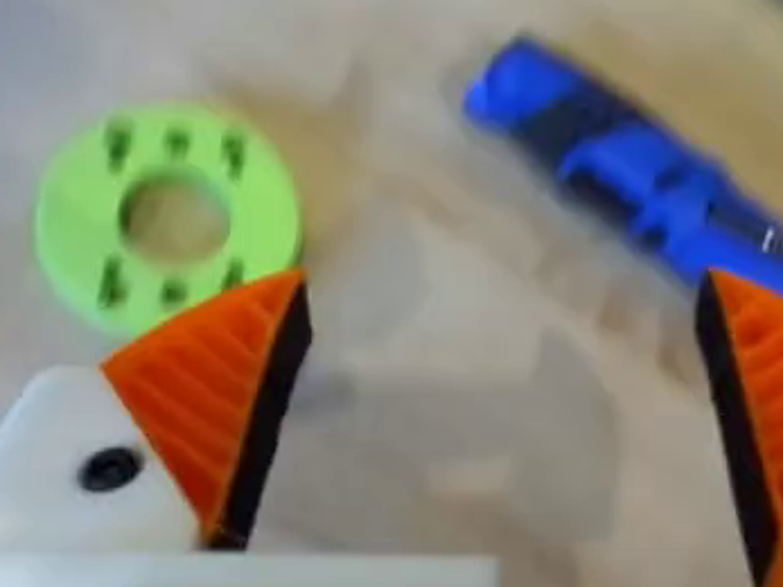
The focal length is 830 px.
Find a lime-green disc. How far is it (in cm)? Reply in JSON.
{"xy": [170, 141], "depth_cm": 30.1}
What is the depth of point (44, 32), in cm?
30.7
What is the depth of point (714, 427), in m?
0.376
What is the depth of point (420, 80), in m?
0.358
